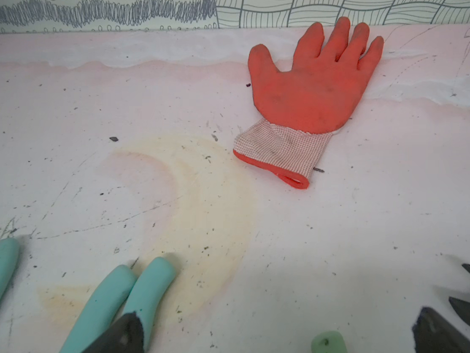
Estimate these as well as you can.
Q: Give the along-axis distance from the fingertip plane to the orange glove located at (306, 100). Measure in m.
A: 0.18
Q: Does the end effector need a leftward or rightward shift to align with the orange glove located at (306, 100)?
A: right
